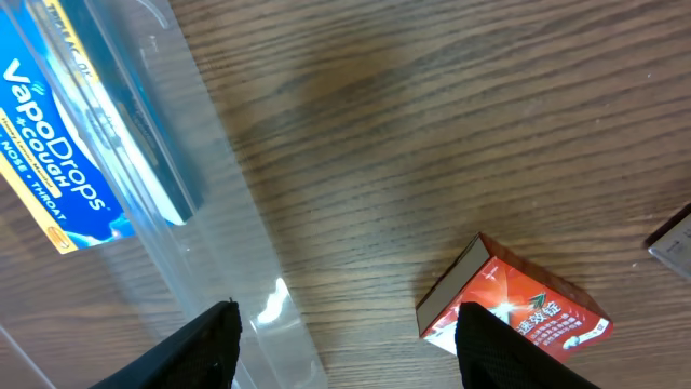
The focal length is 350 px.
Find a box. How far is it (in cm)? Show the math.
Location: (538, 303)
Edge pixels: (440, 278), (571, 353)
Span in pixels = √((571 − 440)² + (353 − 278)²) = 151 px
Real span ≈ 8.8 cm
Distance = focal length × real span / span in pixels = 350 × 8.8 / 151 = 20.4 cm
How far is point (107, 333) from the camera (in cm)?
26.1
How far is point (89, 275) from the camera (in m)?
0.240
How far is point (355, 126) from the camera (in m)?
0.190
